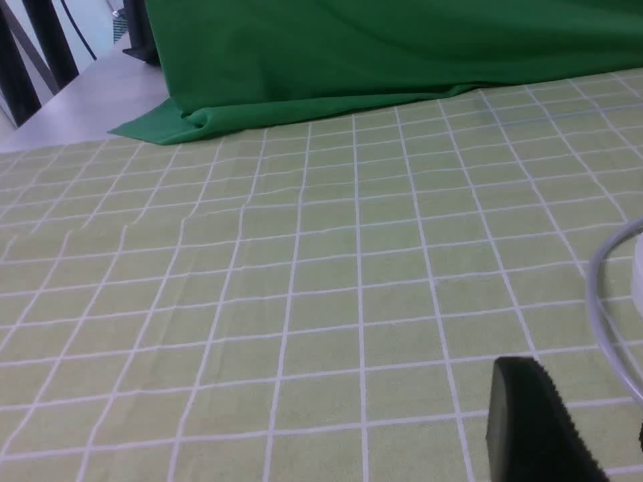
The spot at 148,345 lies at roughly 427 mm from the camera.
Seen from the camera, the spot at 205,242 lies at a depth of 538 mm.
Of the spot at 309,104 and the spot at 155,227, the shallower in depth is the spot at 155,227.
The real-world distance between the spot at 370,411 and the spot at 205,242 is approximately 256 mm.
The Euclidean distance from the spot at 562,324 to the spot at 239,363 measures 205 mm.
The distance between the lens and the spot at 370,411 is 338 mm.
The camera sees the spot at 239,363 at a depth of 393 mm.
